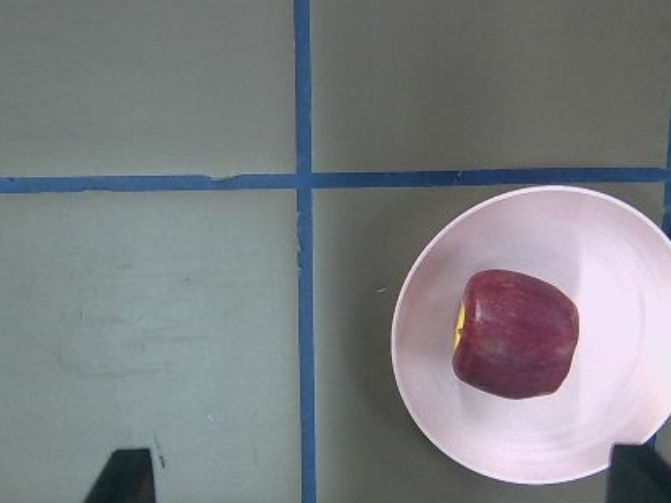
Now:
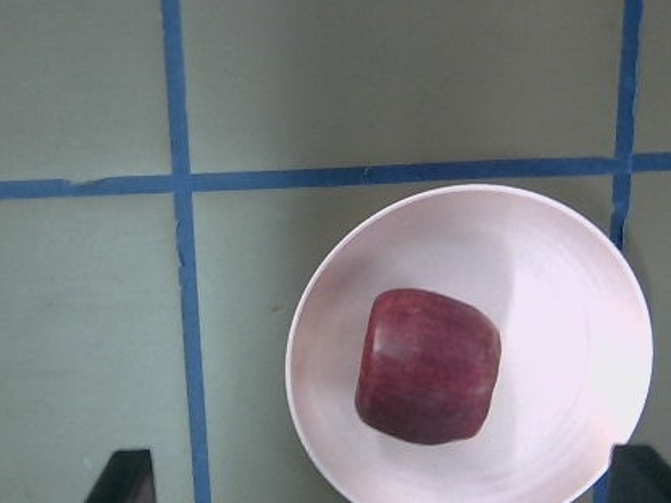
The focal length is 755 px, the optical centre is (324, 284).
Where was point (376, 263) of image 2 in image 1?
[469, 250]
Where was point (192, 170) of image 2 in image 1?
[313, 170]
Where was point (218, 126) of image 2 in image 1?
[338, 133]
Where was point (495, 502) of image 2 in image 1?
[561, 457]
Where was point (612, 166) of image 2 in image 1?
[664, 175]
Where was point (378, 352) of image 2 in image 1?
[480, 317]
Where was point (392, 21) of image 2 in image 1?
[487, 50]
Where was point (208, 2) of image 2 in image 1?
[336, 30]
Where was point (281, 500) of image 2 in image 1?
[374, 455]
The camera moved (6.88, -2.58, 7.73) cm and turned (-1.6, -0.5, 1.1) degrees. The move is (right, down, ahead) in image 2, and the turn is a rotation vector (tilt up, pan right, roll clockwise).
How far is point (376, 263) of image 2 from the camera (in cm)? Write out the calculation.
Same point in image 1: (469, 250)
Lens distortion: small
Corrected for the turn = (469, 250) rotated by (1.6, 0.5, -1.1) degrees = (475, 226)
Disparity in x = 475 − 376 = 99 px
Pixels from centre = 475 − 324 = 151 px
Depth = (focal length × move right − pixels from centre × move ahead) / disparity = (755 × 6.88 − 151 × 7.73) / 99 = (5194.4 − 1167.23) / 99 = 4027.17 / 99 = 40.7 cm
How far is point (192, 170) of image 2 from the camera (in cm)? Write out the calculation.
Same point in image 1: (313, 170)
Lens distortion: small
Corrected for the turn = (313, 170) rotated by (1.6, 0.5, -1.1) degrees = (317, 149)
Disparity in x = 317 − 192 = 125 px
Pixels from centre = 317 − 324 = -7 px
Depth = (focal length × move right − pixels from centre × move ahead) / disparity = (755 × 6.88 − (-7) × 7.73) / 125 = (5194.4 − (-54.11)) / 125 = 5248.51 / 125 = 42.0 cm
